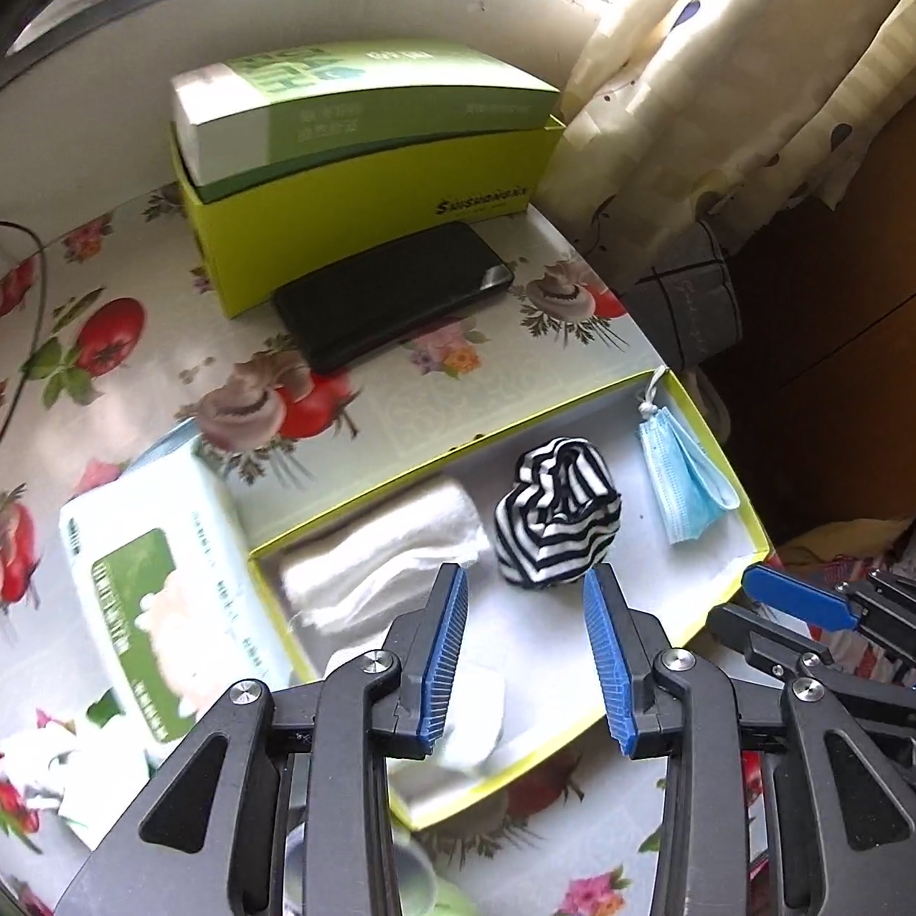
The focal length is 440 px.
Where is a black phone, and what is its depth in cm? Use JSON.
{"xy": [396, 293], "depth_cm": 27.1}
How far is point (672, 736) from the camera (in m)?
0.07
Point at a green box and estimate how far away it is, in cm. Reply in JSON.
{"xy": [370, 163], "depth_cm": 20.3}
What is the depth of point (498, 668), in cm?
21.9
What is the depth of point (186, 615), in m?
0.13
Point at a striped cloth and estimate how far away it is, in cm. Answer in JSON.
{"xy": [557, 515], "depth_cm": 22.9}
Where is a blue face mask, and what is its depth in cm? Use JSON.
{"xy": [679, 479], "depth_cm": 27.2}
